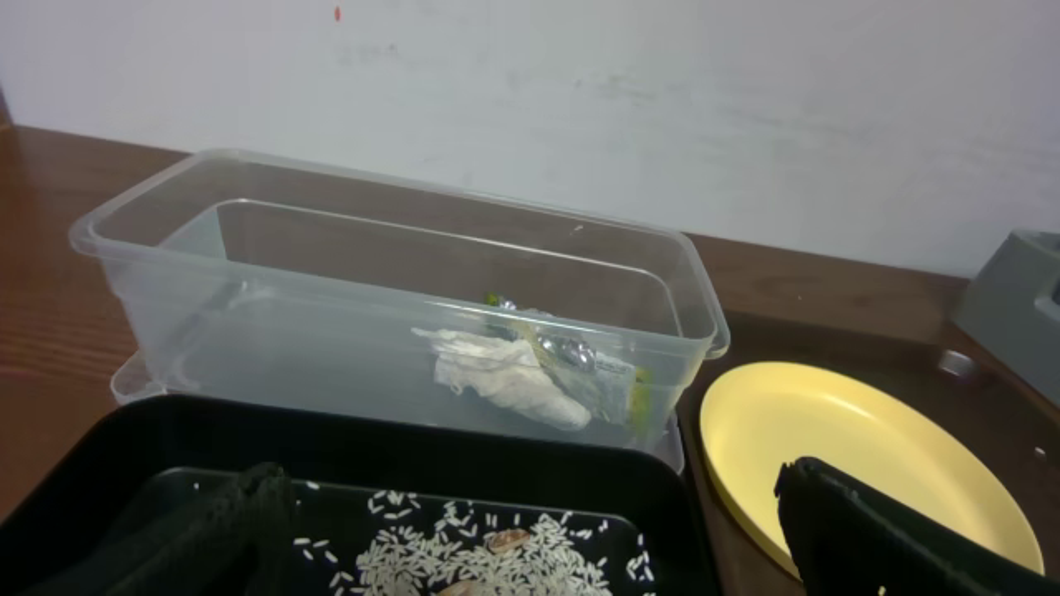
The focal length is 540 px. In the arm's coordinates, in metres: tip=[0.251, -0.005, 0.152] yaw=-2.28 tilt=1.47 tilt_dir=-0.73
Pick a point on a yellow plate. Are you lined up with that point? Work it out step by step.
Yellow plate: at (785, 411)
Spot straight below the gripper: below the picture
Offset right in the picture ≈ 0.204 m
Offset up in the picture ≈ 0.209 m
Picture right, in the arm's axes = (cos(yaw), sin(yaw)) = (cos(-2.28), sin(-2.28)) = (-0.651, -0.759)
Picture up, in the arm's axes = (-sin(yaw), cos(yaw)) = (0.759, -0.651)
Move = offset right * picture right + offset up * picture up = 0.204 * (-0.651, -0.759) + 0.209 * (0.759, -0.651) = (0.026, -0.291) m
Target = tip + move = (0.251, -0.005) + (0.026, -0.291) = (0.277, -0.296) m
Distance to move = sqrt(0.026^2 + (-0.291)^2) = 0.292 m
Lined up (within 0.02 m)? 0.292 >= 0.02, so no
